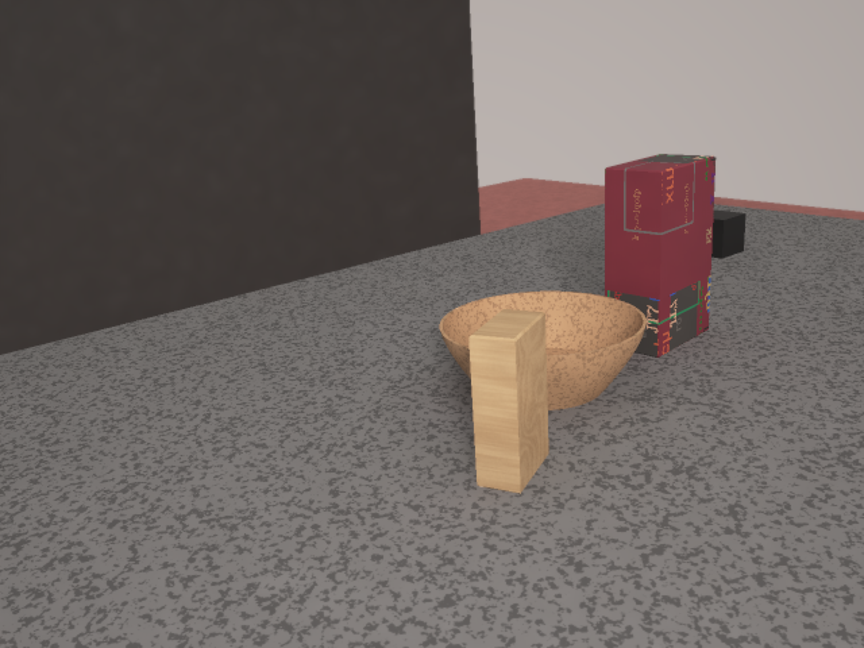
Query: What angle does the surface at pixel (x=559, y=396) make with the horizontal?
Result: Roughly 55°.
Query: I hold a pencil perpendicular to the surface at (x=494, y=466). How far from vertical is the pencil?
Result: Roughly 90°.
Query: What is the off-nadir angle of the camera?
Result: Roughly 72°.
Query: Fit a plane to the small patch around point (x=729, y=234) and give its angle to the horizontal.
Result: Roughly 90°.
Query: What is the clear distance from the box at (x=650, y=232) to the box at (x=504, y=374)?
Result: Roughly 11.3 centimetres.
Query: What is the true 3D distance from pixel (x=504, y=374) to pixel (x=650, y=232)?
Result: Roughly 14.7 centimetres.
